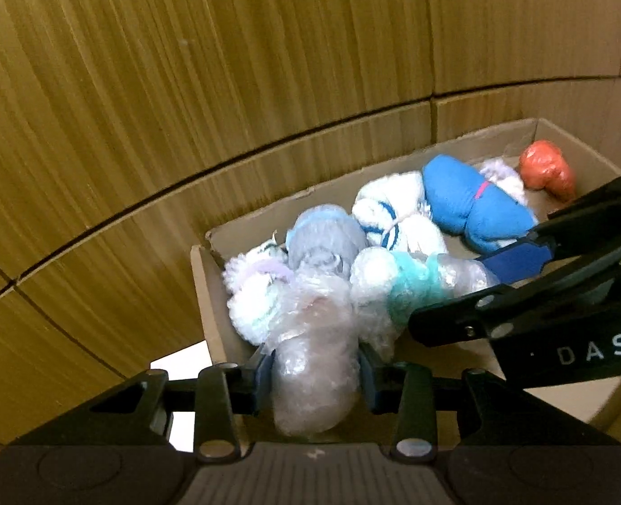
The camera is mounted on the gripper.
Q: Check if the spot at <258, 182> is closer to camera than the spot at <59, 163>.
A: No
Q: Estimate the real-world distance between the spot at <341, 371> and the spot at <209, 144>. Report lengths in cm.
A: 14 centimetres
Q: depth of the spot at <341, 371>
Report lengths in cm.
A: 12 centimetres
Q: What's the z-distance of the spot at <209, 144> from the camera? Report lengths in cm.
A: 17 centimetres
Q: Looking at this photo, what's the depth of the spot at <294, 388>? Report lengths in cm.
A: 12 centimetres
